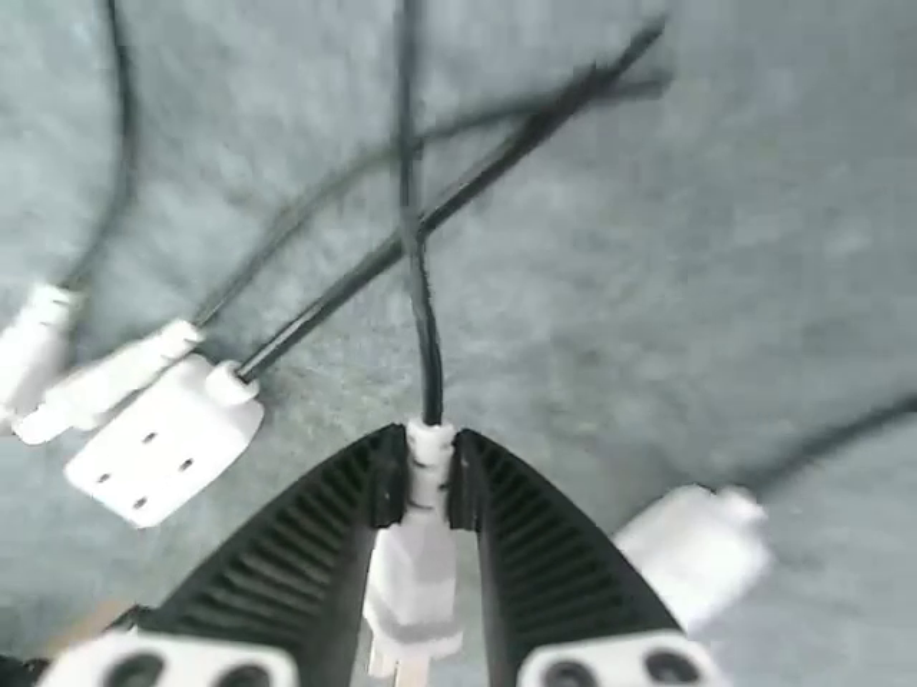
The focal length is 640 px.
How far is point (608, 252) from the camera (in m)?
0.154
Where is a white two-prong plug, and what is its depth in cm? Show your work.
Location: (192, 422)
Edges: (134, 401), (208, 483)
Size in the image = √((208 - 134)² + (483 - 401)²) = 110 px
Real size ≈ 2.9 cm
Depth = focal length × real size / size in the image = 640 × 2.9 / 110 = 16.9 cm
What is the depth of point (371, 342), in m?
0.171
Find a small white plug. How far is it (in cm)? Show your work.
Location: (83, 400)
Edges: (23, 440), (193, 327)
Size in the image = √((193 - 23)² + (440 - 327)²) = 204 px
Real size ≈ 5.5 cm
Depth = focal length × real size / size in the image = 640 × 5.5 / 204 = 17.3 cm
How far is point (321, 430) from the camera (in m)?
0.186
